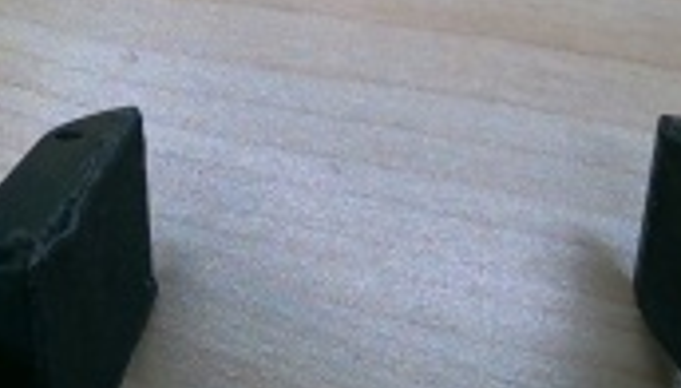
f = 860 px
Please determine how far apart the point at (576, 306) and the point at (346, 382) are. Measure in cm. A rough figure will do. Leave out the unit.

3

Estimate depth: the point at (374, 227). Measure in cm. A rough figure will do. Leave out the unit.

11

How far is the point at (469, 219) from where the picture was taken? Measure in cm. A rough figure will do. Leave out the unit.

11

